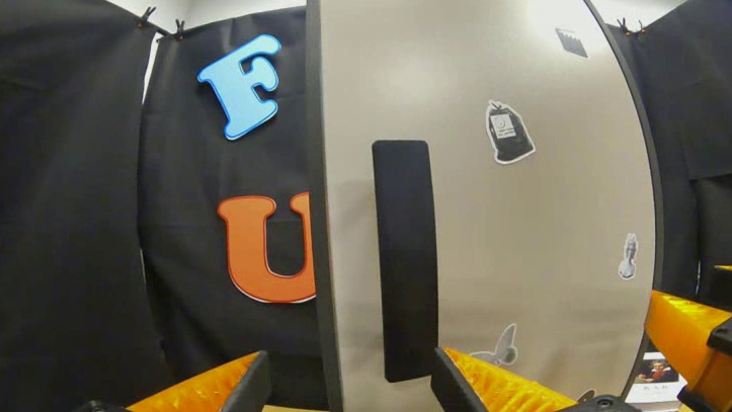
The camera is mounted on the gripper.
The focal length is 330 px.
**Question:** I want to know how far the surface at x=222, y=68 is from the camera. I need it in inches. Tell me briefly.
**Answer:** From the viewpoint of this photo, the surface at x=222, y=68 is 31in away.

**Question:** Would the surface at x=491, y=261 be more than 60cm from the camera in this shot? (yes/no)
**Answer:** No

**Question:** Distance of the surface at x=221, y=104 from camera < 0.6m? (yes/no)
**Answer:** No

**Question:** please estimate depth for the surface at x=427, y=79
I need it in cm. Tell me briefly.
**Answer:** The surface at x=427, y=79 lies at roughly 26cm from the camera.

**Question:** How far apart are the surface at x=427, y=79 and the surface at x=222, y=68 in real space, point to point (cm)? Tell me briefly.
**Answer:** Taking depth into account, the surface at x=427, y=79 and the surface at x=222, y=68 are 77cm apart.

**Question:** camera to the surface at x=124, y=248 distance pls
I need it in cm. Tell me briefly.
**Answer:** The depth of the surface at x=124, y=248 is 63cm.

